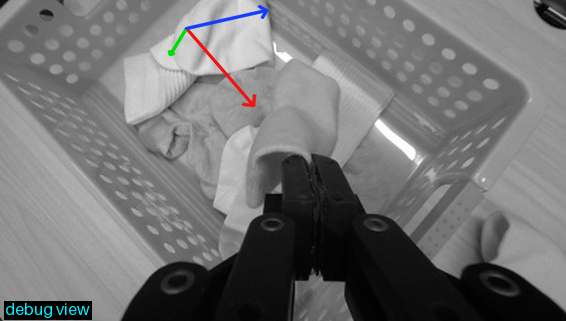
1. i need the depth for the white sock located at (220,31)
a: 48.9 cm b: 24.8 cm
b
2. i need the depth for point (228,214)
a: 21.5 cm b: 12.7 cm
a
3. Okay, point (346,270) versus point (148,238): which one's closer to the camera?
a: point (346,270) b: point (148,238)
a
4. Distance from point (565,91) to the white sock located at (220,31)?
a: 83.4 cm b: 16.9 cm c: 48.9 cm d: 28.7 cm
d
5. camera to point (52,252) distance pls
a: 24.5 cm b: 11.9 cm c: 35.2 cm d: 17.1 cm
a
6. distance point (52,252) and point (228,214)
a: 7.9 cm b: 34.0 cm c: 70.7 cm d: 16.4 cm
d
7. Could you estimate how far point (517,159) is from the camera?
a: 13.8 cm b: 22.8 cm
b
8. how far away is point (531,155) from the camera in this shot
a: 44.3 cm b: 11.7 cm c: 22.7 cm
c
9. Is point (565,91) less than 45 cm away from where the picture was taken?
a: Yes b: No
a
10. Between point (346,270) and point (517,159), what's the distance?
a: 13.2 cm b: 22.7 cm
b
